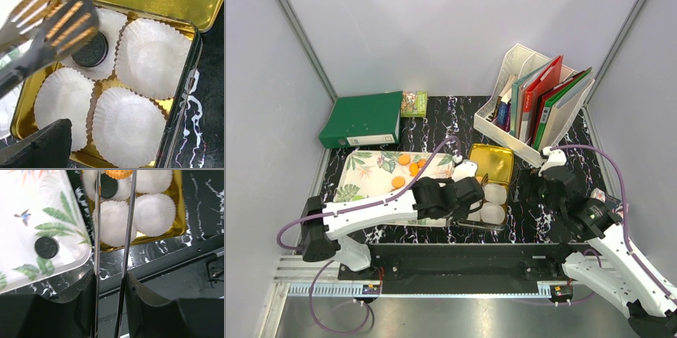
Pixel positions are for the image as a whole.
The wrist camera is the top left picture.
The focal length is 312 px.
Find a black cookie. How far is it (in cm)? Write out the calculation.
Pixel: (91, 51)
Opposite edges: (79, 65), (107, 41)
Size in pixels = √((107 − 79)² + (65 − 41)²) = 37 px
Real size ≈ 4.3 cm
Distance from the camera = focal length × real size / size in pixels = 312 × 4.3 / 37 = 36.3 cm
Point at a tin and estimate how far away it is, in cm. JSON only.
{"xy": [182, 103], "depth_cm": 32.3}
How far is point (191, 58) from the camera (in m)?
0.309
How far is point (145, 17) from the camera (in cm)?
34.1
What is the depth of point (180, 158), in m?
0.343
